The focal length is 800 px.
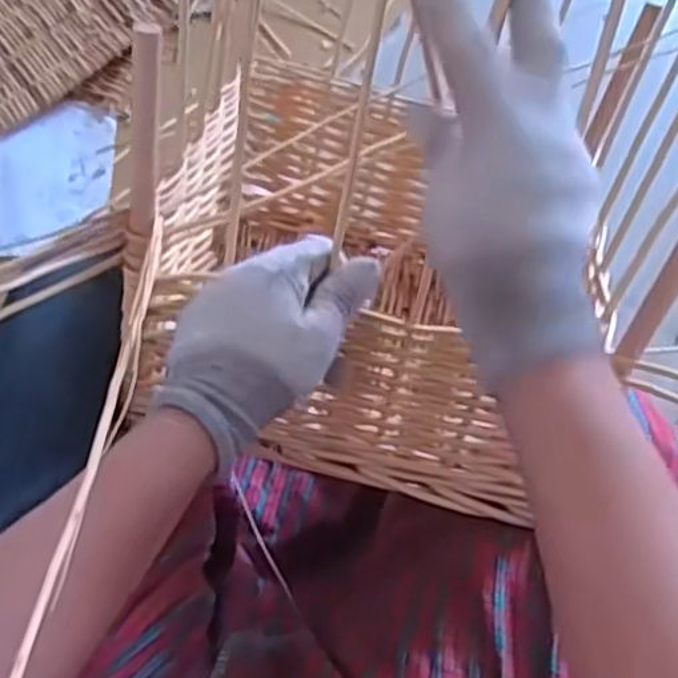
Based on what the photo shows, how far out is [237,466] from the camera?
0.862 metres

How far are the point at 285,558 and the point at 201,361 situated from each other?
47.1cm

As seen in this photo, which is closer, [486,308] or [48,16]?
[486,308]

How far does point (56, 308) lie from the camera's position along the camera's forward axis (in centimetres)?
49.6

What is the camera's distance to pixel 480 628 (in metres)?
0.514

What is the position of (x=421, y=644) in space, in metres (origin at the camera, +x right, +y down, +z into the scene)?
(0.053, 0.198, 0.524)

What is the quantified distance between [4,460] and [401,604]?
287 mm

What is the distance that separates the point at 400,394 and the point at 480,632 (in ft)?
0.517

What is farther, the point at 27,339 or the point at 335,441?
the point at 335,441

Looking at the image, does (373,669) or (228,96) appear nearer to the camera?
(373,669)

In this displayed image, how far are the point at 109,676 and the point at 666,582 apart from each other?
309mm

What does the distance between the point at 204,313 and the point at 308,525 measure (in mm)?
478

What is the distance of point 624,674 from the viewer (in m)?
0.324

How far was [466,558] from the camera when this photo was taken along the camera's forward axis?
0.558 metres

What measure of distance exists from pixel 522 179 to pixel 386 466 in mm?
252

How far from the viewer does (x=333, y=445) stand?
541mm

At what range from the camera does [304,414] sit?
0.533 m

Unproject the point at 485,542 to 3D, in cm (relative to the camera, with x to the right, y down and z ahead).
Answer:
(9.7, 13.7, 54.8)

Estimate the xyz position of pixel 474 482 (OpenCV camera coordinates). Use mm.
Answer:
(90, 96, 543)

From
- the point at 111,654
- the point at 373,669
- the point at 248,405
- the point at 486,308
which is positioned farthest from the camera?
the point at 373,669

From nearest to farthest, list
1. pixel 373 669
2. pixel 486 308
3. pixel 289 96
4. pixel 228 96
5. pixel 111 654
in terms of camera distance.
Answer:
1. pixel 486 308
2. pixel 111 654
3. pixel 373 669
4. pixel 228 96
5. pixel 289 96

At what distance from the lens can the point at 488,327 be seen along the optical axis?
1.162ft

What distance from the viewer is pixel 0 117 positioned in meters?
0.949
